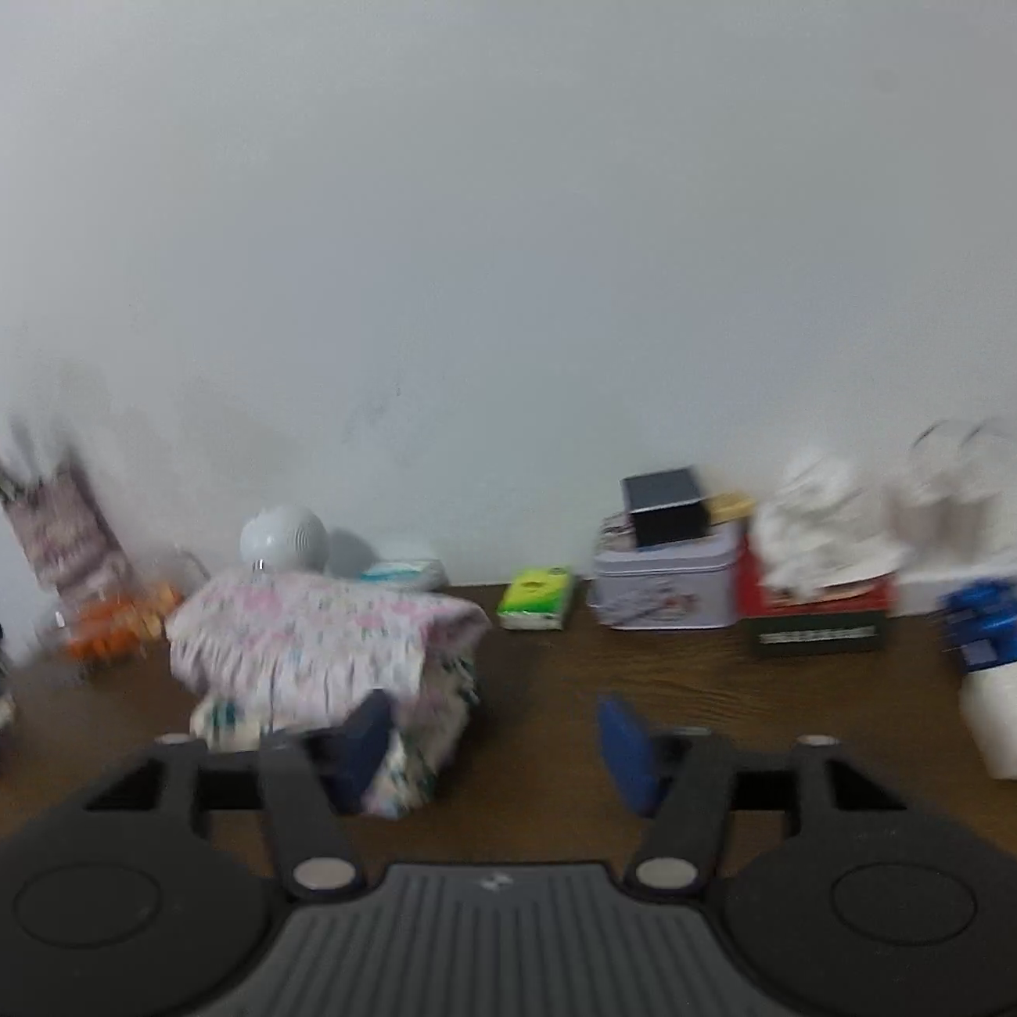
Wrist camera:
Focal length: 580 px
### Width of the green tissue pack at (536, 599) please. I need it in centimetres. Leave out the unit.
5.3

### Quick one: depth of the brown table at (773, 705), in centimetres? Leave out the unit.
29.3

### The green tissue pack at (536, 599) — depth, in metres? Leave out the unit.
0.423

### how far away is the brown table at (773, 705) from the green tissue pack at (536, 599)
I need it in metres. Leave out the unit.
0.189

